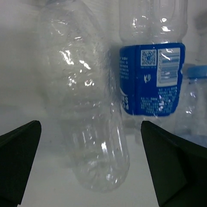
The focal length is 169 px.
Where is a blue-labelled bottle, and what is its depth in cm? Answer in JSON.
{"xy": [151, 64], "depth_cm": 14.8}
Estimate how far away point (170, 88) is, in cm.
15.6
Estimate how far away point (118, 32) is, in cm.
18.4
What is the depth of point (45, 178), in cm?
20.3
